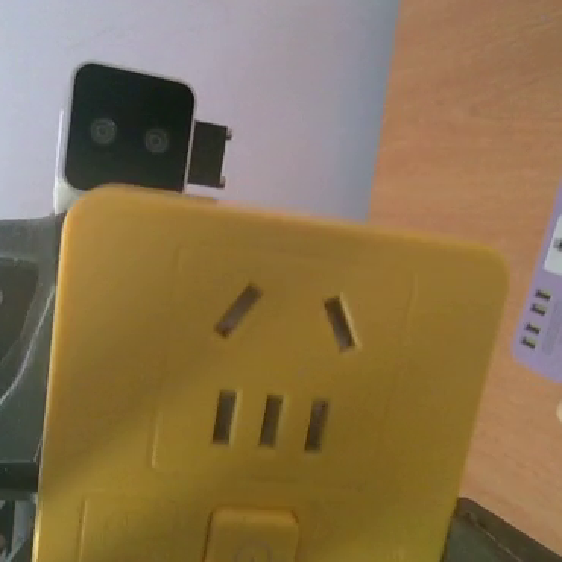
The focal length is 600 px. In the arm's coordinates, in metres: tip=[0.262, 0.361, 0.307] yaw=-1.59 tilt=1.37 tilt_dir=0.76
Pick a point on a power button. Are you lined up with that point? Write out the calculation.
Power button: pixel (251, 550)
Where the gripper would land if it went straight down: right of the image
Error right in the image ≈ 0.015 m, ignoring height (the point only appears left of the landing spot because of the viewpoint)
Error up in the image ≈ -0.003 m
Image right, in the arm's axes = (cos(yaw), sin(yaw)) = (cos(-1.59), sin(-1.59)) = (-0.019, -1.000)
Image up, in the arm's axes = (-sin(yaw), cos(yaw)) = (1.000, -0.019)
Move = error right × image right + error up × image up = 0.015 × (-0.019, -1.000) + (-0.003) × (1.000, -0.019) = (-0.003, -0.015) m
New position = tip + move = (0.262, 0.361) + (-0.003, -0.015) = (0.259, 0.346) m
Distance to move = √((-0.003)² + (-0.015)²) = 0.015 m
Lined up (within 0.02 m)? 0.015 < 0.02, so yes
